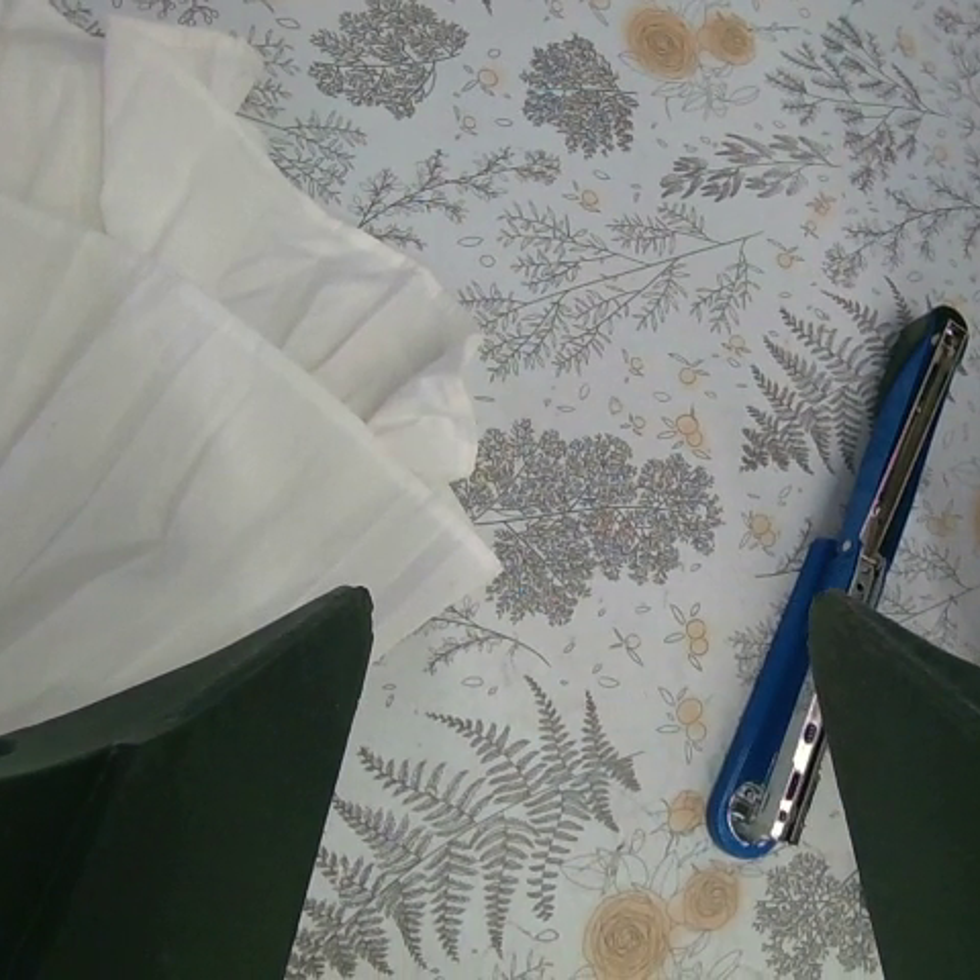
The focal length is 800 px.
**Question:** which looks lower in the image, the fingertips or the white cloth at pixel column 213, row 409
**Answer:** the fingertips

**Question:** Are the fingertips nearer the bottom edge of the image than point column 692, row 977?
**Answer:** no

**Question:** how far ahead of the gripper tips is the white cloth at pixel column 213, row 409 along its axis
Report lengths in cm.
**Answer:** 11.4

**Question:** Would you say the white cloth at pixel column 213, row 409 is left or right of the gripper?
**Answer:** left

